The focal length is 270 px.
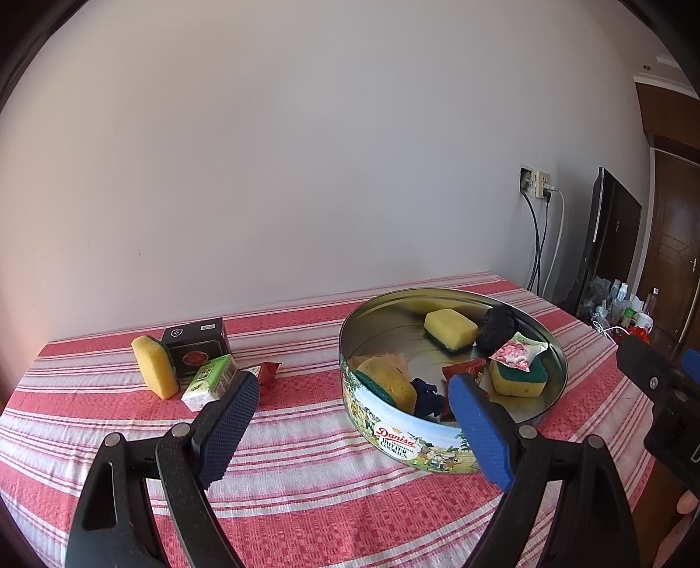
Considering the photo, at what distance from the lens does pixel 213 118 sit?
0.324 meters

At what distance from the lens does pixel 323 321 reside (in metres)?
0.438

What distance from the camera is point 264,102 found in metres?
0.343

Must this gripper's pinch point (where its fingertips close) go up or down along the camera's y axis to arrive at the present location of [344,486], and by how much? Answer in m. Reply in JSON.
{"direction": "down", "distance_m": 0.122}

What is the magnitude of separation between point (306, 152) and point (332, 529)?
0.500 metres

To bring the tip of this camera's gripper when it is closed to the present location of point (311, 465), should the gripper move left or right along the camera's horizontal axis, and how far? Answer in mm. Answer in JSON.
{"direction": "left", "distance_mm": 36}

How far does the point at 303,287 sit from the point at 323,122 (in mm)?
306

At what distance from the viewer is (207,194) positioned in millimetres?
376

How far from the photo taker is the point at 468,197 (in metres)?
0.557

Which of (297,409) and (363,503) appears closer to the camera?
(363,503)

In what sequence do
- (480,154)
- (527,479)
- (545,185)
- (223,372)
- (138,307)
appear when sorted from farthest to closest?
1. (545,185)
2. (480,154)
3. (138,307)
4. (223,372)
5. (527,479)

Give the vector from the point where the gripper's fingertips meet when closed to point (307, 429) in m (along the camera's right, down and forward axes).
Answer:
(-0.045, 0.095, 0.112)

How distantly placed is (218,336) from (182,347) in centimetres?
5.1

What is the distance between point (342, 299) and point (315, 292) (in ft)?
0.179

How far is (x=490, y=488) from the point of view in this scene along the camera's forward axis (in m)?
0.167

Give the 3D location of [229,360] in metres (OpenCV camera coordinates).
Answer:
(-0.143, 0.072, 0.285)

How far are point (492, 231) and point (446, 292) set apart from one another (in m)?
0.355

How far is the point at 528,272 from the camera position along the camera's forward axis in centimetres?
75.2

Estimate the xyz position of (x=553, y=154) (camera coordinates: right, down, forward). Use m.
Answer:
(0.661, -0.477, 0.610)

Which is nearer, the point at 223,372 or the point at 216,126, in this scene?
the point at 223,372

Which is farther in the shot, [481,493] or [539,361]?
[539,361]

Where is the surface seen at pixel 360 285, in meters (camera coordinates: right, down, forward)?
(0.016, -0.026, 0.548)

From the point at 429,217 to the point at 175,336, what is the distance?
515 mm

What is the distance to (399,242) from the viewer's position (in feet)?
1.776

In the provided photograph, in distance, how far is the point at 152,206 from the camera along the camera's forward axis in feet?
1.128

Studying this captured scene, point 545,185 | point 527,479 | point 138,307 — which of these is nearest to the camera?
point 527,479

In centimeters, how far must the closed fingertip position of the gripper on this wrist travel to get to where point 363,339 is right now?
24.0
